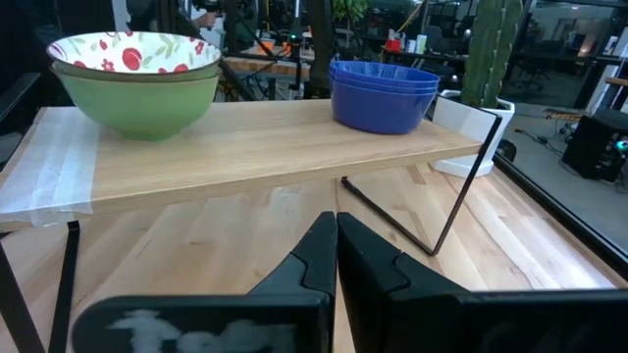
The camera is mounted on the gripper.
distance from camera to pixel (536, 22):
3.58 m
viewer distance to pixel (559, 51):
3.54 m
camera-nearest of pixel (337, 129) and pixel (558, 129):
Pixel (337, 129)
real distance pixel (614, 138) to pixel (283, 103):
3.32 m
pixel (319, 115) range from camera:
0.37 m
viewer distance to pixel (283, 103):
0.41 m
